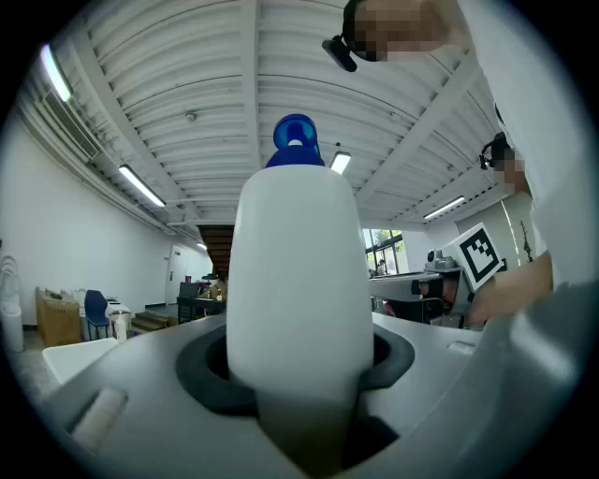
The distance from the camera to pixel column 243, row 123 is 1.27m.
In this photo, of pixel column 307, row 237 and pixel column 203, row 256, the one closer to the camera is pixel column 307, row 237.
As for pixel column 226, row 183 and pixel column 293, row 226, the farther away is pixel column 226, row 183.
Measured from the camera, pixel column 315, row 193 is 0.07m away.
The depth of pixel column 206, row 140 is 1.40m.
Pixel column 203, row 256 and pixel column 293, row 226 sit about 6.68m from each other.
